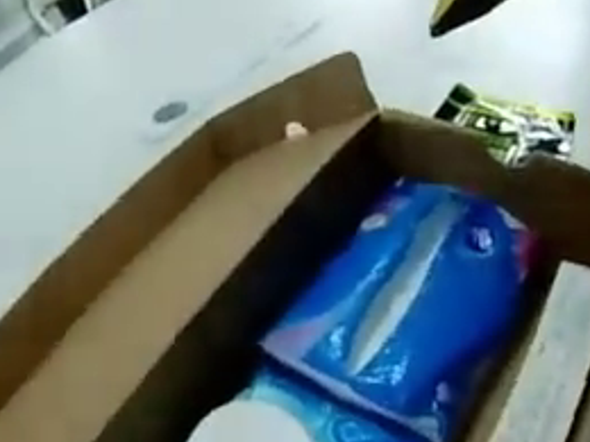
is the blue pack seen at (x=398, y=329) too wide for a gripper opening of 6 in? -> No
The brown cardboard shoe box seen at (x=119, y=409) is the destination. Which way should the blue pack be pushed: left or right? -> Left
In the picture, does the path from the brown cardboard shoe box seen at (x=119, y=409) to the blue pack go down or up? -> Up
